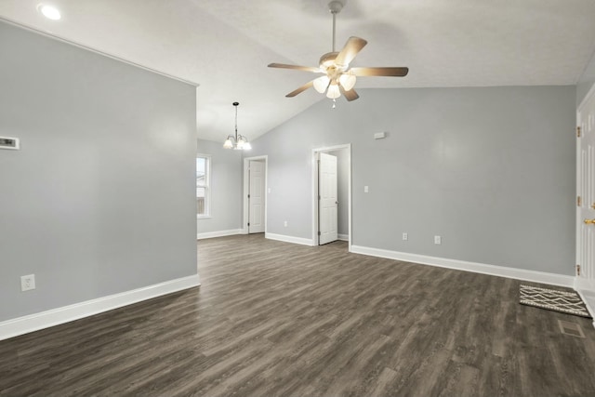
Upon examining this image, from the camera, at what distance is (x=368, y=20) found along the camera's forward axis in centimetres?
262

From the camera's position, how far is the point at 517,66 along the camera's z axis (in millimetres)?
3053

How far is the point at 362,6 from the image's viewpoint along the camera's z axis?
2422mm

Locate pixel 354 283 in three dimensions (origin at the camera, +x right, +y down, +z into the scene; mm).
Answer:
(754, 1115, 3600)

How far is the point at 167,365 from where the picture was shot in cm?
188

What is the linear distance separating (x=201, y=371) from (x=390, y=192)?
403 cm

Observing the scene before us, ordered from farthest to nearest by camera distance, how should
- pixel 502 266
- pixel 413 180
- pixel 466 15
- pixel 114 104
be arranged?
pixel 413 180
pixel 502 266
pixel 114 104
pixel 466 15

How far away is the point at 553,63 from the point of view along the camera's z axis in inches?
113

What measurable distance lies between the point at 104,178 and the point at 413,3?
3.29m

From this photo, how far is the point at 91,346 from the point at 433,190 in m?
4.61

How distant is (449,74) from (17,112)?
4671 millimetres

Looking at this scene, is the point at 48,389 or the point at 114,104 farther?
the point at 114,104

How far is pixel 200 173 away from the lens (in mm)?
7117

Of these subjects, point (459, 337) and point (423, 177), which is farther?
point (423, 177)

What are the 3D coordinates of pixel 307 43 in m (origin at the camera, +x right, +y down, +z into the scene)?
(0.12, -1.92, 3.38)

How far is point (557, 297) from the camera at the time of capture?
304 centimetres

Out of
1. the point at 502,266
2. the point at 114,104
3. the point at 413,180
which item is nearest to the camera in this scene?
the point at 114,104

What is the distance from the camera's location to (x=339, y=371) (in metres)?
1.82

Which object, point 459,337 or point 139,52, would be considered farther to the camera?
point 139,52

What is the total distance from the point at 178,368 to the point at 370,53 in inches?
143

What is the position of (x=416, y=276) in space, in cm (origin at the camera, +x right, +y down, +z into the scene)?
(168, 110, 385)

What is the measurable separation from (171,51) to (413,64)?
2999 millimetres

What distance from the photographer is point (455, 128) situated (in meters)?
4.19
